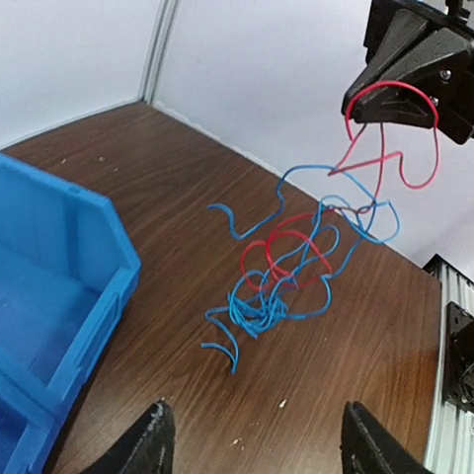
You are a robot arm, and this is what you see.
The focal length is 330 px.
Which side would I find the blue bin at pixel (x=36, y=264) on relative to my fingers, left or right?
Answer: left
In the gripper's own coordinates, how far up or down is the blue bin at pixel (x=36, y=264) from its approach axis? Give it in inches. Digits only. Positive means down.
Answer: 2.0
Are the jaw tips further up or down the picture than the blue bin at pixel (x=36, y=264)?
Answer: down
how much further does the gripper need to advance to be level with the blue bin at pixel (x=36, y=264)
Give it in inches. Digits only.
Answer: 7.7
